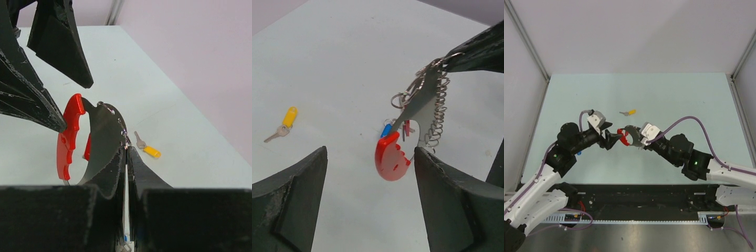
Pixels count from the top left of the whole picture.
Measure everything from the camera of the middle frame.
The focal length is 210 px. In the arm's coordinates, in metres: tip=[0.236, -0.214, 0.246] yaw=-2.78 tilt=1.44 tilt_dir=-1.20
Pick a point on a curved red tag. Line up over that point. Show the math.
Curved red tag: at (390, 157)
Where the gripper would land: (372, 211)
Offset right in the image ≈ 0.016 m
Offset up in the image ≈ 0.000 m
Image right, in the arm's axes = (cos(yaw), sin(yaw)) = (cos(-2.78), sin(-2.78)) = (-0.935, -0.354)
Image up, in the arm's axes = (-sin(yaw), cos(yaw)) = (0.354, -0.935)
Move = offset right · image right + offset up · image up = 0.016 · (-0.935, -0.354) + 0.000 · (0.354, -0.935) = (-0.015, -0.006) m
Target = tip + move = (0.236, -0.214) + (-0.015, -0.006) = (0.221, -0.220) m
Length of the move = √((-0.015)² + (-0.006)²) = 0.016 m
Lined up already (within 0.02 m)? 0.016 < 0.02, so yes
